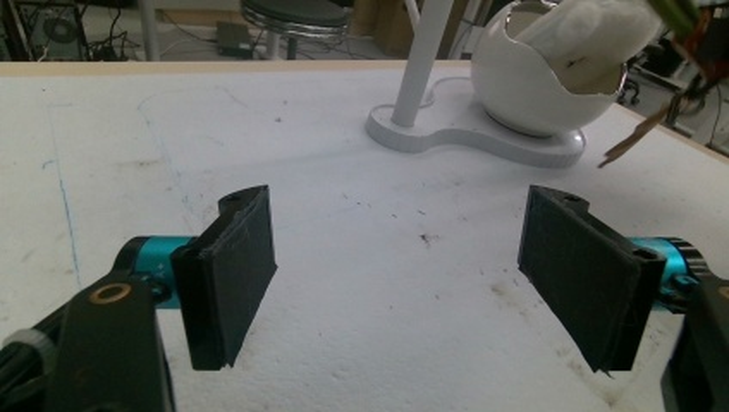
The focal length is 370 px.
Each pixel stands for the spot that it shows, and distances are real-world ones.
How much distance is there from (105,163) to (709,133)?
3.334 meters

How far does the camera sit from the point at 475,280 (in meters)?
0.213

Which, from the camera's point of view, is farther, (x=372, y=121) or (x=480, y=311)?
(x=372, y=121)

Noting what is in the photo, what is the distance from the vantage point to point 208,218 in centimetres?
20.5

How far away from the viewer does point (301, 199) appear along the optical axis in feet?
0.768

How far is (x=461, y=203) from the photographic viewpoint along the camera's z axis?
27.1cm

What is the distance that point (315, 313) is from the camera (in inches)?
6.86

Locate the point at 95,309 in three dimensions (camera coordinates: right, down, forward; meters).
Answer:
(-0.042, 0.016, 0.058)

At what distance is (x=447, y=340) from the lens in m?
0.179

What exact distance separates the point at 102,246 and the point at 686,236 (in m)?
0.415

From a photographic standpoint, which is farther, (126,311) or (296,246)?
(296,246)

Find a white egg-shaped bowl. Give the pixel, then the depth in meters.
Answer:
(533, 86), 0.309 meters

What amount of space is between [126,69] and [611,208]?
42.9 cm

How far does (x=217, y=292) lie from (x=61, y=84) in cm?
30.2

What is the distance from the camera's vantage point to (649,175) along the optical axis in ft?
1.280

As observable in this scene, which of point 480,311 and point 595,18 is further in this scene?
point 595,18

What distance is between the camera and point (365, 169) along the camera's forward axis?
27.7cm

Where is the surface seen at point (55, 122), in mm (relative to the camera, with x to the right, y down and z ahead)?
(-200, -54, 239)
